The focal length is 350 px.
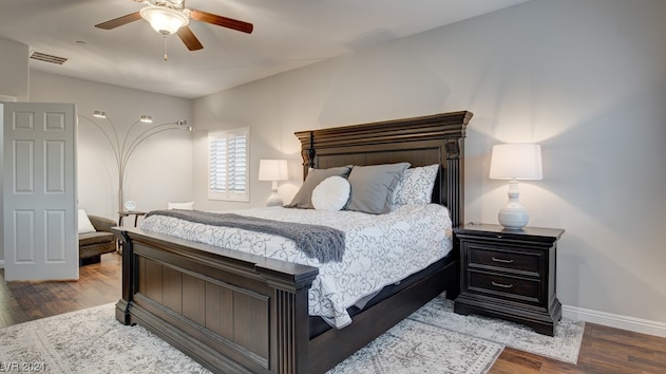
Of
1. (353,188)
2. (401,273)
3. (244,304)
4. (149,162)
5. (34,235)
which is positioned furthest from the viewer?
(149,162)

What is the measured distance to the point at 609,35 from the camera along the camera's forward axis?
2.83m

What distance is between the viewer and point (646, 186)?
270 centimetres

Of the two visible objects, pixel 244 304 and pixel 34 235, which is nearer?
pixel 244 304

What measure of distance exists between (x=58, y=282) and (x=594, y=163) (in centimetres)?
551

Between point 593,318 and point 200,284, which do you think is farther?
point 593,318

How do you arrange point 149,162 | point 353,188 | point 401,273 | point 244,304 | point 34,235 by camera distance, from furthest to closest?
point 149,162 > point 34,235 > point 353,188 > point 401,273 > point 244,304

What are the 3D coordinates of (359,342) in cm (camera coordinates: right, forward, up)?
(16, 219, -96)

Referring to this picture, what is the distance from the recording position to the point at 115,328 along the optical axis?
9.10 feet

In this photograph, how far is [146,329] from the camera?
8.86 ft

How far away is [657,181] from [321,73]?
3.66 metres

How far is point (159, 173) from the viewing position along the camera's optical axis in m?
6.51

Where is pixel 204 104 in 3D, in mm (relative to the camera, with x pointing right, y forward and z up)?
(-2432, 6718, 1566)

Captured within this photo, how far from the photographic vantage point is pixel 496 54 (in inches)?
132

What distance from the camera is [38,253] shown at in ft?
13.4

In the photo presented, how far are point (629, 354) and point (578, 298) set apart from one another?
655mm

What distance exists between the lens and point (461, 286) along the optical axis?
307 cm

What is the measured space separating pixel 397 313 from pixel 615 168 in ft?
6.83

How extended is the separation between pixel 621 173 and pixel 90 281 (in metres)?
5.31

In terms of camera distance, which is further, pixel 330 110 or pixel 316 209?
pixel 330 110

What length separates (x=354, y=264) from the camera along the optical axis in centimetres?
205

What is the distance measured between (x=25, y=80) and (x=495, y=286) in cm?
561

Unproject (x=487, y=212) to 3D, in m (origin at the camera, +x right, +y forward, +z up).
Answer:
(1.50, 3.46, -0.25)
